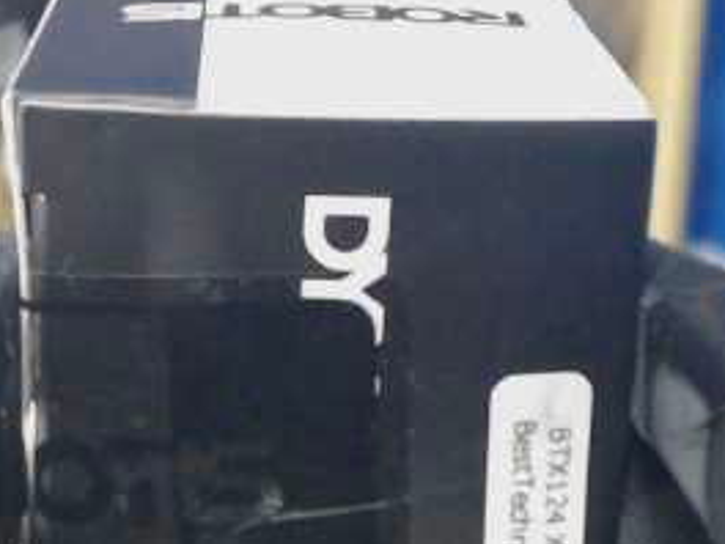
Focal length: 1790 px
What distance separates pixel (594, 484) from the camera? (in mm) 125 millimeters
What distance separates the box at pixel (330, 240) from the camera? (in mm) 116 millimeters
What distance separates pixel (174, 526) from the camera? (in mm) 125 millimeters
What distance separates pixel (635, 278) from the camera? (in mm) 120 millimeters
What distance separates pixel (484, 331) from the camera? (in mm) 119 millimeters
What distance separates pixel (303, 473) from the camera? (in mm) 122 millimeters
